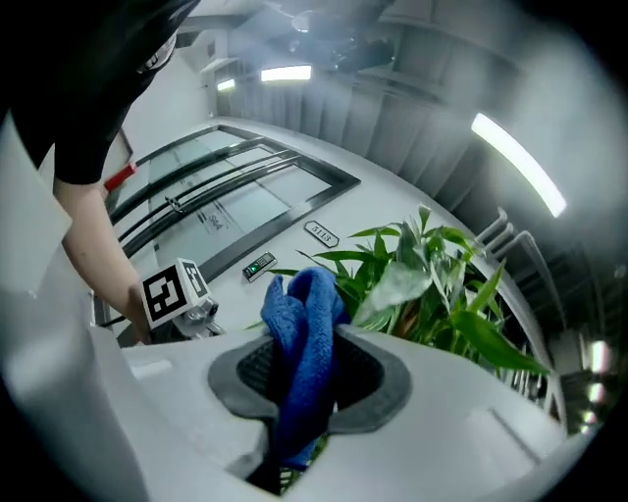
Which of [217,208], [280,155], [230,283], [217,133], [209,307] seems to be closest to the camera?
[209,307]

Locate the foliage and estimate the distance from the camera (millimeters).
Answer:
[432, 285], 193 millimeters

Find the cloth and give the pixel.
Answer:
(305, 334)

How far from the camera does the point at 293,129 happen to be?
234.6cm

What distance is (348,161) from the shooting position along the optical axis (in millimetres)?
1732

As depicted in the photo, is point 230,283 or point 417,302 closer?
point 417,302

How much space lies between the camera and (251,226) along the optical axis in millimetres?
1025

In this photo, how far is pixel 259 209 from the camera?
1.139 m

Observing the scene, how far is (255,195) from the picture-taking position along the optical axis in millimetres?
1238

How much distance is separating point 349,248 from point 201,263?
0.973m

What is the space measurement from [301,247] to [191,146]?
3168 millimetres

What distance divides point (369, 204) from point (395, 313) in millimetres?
1197

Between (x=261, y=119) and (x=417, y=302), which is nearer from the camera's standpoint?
(x=417, y=302)

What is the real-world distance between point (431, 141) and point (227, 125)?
395.1 centimetres

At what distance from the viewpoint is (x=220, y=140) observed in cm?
208.3

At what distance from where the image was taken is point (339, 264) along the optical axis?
440 mm

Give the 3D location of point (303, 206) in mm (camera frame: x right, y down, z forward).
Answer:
(-88, -334, 1100)

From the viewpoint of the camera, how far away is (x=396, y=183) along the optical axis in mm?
1568

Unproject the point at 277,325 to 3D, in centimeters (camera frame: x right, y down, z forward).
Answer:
(-2.2, 4.3, 7.9)
